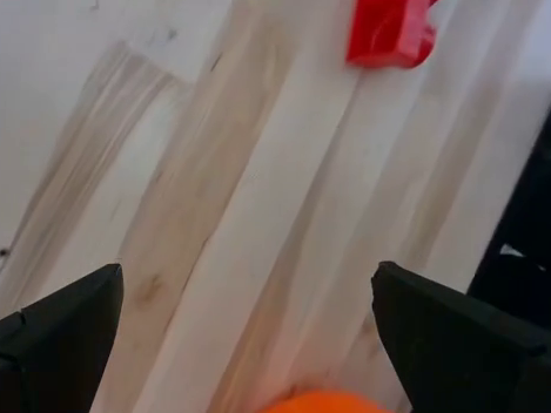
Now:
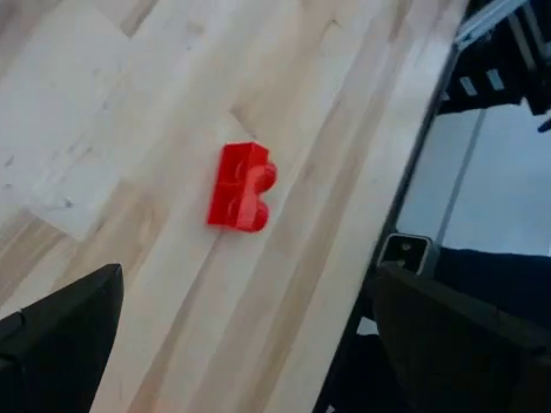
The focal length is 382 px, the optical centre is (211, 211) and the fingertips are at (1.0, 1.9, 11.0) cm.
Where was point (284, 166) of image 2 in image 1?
out of view
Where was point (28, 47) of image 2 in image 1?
out of view
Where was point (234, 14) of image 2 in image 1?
out of view
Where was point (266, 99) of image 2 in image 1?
out of view
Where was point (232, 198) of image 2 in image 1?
[380, 21]
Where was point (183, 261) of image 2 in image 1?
[317, 113]
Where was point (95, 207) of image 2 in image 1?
[208, 35]
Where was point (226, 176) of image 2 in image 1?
out of view
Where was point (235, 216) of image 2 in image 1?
[394, 38]
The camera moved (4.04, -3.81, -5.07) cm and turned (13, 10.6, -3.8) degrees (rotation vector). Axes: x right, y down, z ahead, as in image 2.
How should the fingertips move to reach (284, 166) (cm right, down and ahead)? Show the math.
Match in image 1: out of view, so can't triangulate
Estimated depth ~ 32.8 cm
Right of the camera = (x - centre x) * depth / focal length = (284 - 211) * 32.8 / 382 = 6.3 cm
Down from the camera = (y - centre y) * depth / focal length = (166 - 211) * 32.8 / 382 = -3.9 cm
From the fingertips = (right, down, depth) - fingertips = (6.3, -3.9, 32.8) - (1.0, 1.9, 11.0) = (5.3, -5.8, 21.8) cm
Would closing now pinch that exact spot? no
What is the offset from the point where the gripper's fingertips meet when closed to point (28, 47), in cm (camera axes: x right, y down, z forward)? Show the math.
Match in image 1: out of view, so can't triangulate
Estimated depth ~ 21.5 cm
Right of the camera = (x - centre x) * depth / focal length = (28 - 211) * 21.5 / 382 = -10.3 cm
Down from the camera = (y - centre y) * depth / focal length = (47 - 211) * 21.5 / 382 = -9.2 cm
From the fingertips = (right, down, depth) - fingertips = (-10.3, -9.2, 21.5) - (1.0, 1.9, 11.0) = (-11.3, -11.1, 10.5) cm
Would closing now pinch that exact spot? no
